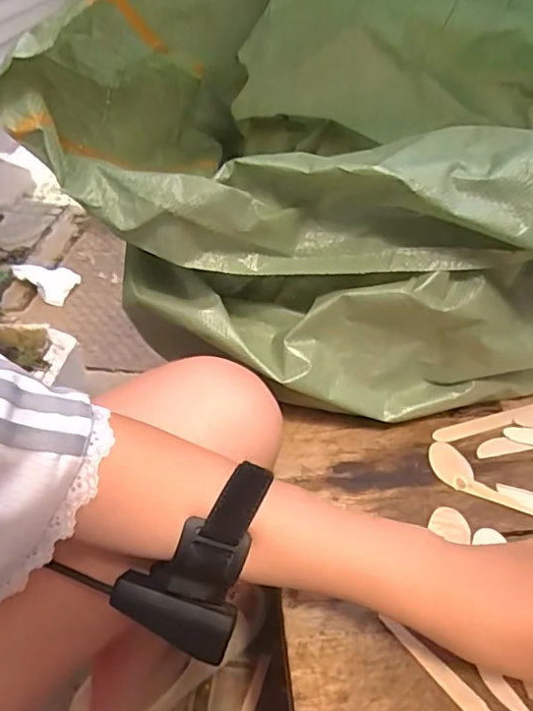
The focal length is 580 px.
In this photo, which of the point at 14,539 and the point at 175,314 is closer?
the point at 14,539

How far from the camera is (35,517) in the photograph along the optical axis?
284 millimetres

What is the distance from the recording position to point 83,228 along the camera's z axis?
63.31 inches

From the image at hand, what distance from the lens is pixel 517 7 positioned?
0.53 m

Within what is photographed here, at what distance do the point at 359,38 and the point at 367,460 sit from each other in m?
0.41

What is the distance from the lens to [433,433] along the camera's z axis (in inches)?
18.85

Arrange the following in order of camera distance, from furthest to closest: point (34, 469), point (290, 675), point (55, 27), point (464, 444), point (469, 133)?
1. point (464, 444)
2. point (469, 133)
3. point (55, 27)
4. point (290, 675)
5. point (34, 469)

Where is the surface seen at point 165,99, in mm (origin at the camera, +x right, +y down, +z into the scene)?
(-88, -219, 505)

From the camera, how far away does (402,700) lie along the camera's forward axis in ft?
1.03

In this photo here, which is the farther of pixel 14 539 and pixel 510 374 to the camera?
pixel 510 374

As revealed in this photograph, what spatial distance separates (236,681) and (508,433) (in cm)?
46.0

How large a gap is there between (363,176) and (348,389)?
0.16 metres

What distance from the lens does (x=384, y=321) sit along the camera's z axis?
0.45m

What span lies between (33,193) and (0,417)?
172.6cm

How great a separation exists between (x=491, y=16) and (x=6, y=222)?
4.650 feet

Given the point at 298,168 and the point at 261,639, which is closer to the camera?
the point at 298,168

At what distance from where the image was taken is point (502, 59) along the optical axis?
1.915 ft

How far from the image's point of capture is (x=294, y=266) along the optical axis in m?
0.43

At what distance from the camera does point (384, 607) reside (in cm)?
29.2

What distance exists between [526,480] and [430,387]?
0.330 ft

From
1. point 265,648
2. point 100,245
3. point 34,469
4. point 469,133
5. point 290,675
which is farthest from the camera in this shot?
point 100,245

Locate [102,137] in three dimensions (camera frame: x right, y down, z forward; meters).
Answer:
(-0.132, -0.173, 0.466)

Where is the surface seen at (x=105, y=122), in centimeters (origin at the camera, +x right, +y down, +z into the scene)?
(-12.8, -18.3, 46.2)
